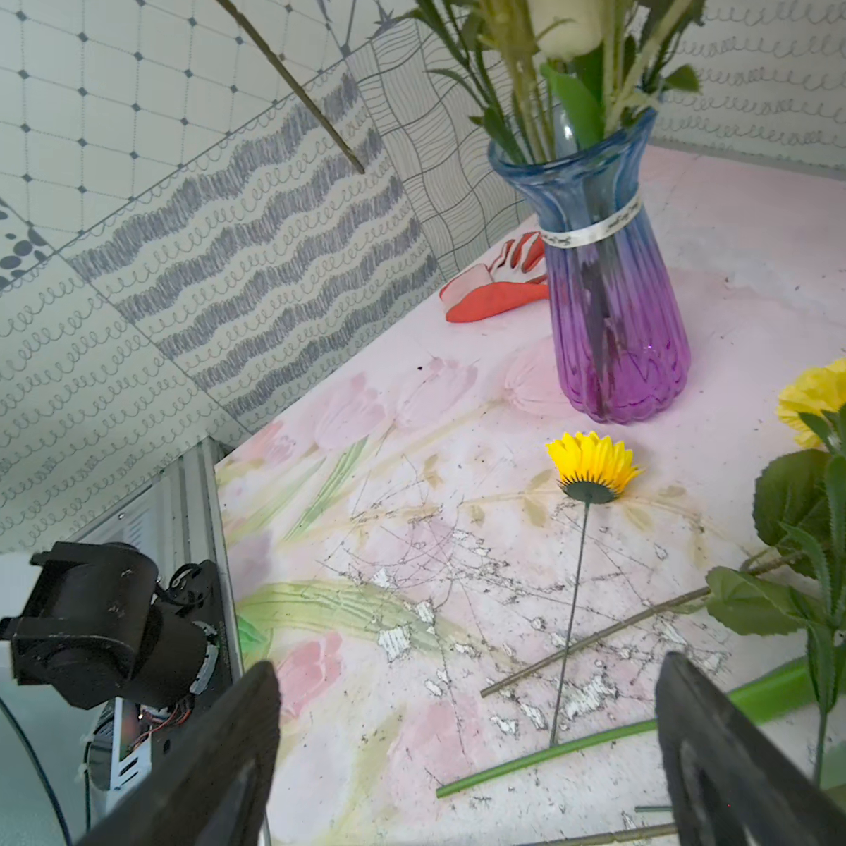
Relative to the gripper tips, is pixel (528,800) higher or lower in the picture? Lower.
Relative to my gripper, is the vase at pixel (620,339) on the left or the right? Right.
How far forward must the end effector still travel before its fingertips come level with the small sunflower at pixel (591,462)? Roughly 8.9 in.
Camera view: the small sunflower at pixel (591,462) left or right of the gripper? Right.
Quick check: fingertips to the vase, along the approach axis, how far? Roughly 10.1 in.
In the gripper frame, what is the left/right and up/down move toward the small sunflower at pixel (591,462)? Right: 3.6 in, then down: 3.6 in.
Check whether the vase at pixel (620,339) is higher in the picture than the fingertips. Yes.
